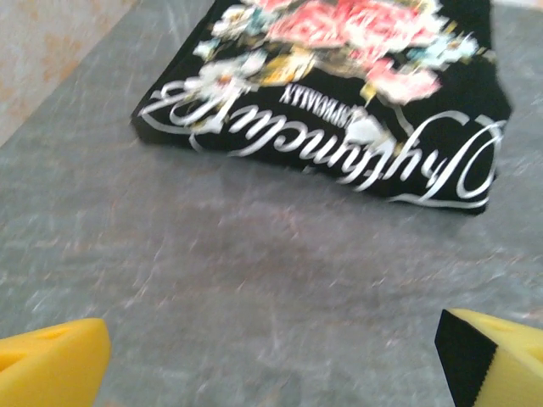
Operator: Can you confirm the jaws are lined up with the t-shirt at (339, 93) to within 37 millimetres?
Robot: no
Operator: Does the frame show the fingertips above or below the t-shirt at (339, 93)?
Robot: below
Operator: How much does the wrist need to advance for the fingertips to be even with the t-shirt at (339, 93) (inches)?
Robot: 5.6 inches
